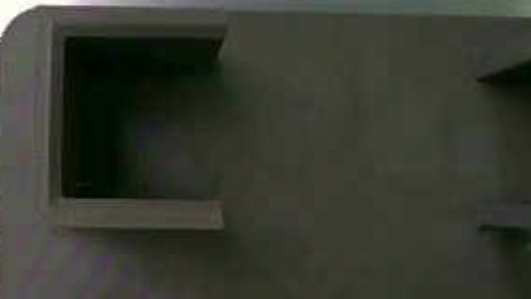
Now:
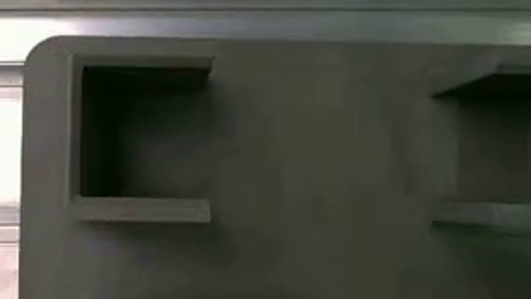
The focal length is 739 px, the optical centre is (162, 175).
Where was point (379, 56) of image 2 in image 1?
[418, 32]
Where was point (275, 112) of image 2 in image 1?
[296, 97]
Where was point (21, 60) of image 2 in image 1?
out of view
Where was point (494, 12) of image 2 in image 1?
out of view
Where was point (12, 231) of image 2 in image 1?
out of view
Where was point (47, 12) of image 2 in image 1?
out of view
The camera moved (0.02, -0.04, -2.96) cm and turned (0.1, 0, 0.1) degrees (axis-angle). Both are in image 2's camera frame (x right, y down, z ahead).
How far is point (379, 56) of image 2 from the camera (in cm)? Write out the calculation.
In image 1: (418, 32)
Lens distortion: small
Without the rotation = (418, 32) rotated by (-0.1, 0, -0.1) degrees = (418, 33)
Shift in x = 418 - 379 = 39 px
Pixels from centre = 418 - 162 = 256 px
Depth = (focal length · move right - pixels from centre · move ahead) / shift = (739 · 0.02 - 256 · (-2.96)) / 39 = (14.78 - (-757.76)) / 39 = 772.54 / 39 = 19.8 cm
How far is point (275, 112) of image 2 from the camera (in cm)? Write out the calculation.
In image 1: (296, 97)
Lens distortion: small
Without the rotation = (296, 97) rotated by (-0.1, 0, -0.1) degrees = (296, 98)
Shift in x = 296 - 275 = 21 px
Pixels from centre = 296 - 162 = 134 px
Depth = (focal length · move right - pixels from centre · move ahead) / shift = (739 · 0.02 - 134 · (-2.96)) / 21 = (14.78 - (-396.64)) / 21 = 411.42 / 21 = 19.6 cm
